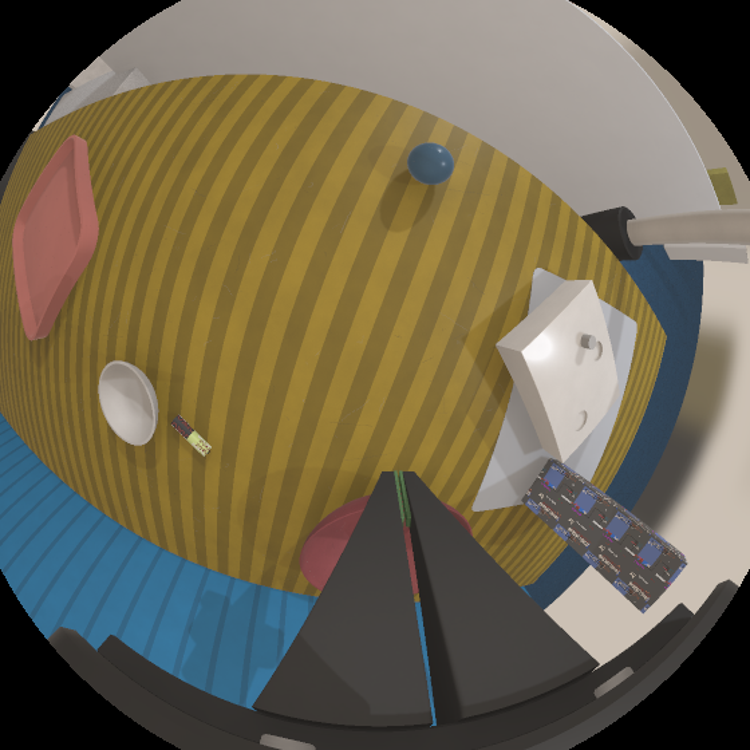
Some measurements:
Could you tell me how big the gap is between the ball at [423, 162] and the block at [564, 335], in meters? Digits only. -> 0.163
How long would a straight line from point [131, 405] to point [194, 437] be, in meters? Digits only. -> 0.097
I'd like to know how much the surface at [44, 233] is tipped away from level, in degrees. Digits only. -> 0
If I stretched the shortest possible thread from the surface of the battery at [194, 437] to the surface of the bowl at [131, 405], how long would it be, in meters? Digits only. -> 0.015
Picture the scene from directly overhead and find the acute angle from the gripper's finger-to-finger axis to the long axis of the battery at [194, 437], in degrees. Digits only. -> 47
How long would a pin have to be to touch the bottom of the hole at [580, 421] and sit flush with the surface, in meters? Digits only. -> 0.003
